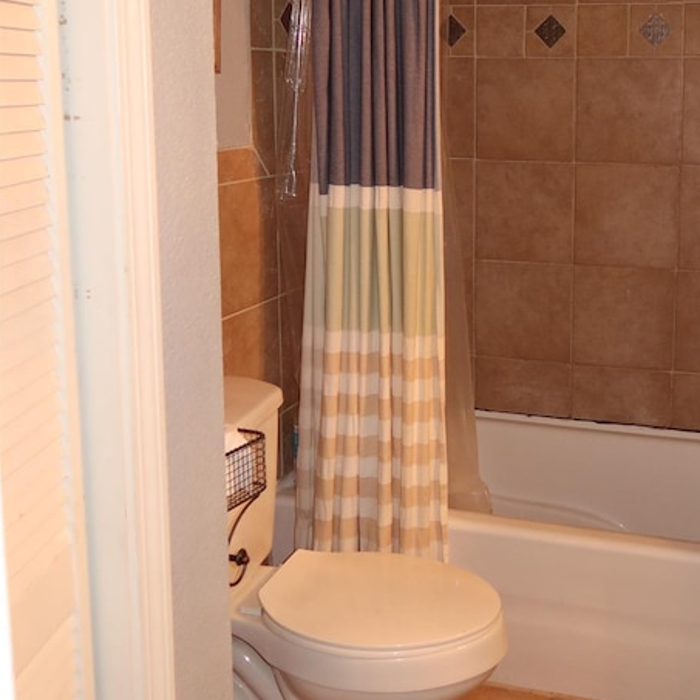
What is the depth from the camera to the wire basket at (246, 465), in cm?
197.8
